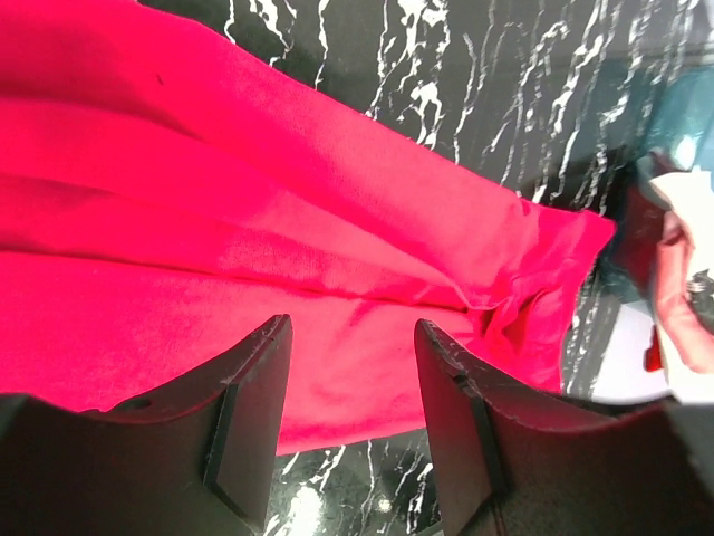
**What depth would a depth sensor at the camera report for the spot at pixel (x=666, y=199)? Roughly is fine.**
47 cm

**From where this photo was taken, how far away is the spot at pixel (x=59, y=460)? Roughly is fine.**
4 cm

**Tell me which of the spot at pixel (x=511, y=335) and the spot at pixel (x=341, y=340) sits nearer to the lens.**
the spot at pixel (x=341, y=340)

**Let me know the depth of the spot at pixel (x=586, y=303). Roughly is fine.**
59 cm

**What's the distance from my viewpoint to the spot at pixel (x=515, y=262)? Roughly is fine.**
39 cm

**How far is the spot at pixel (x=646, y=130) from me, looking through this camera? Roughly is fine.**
57 cm

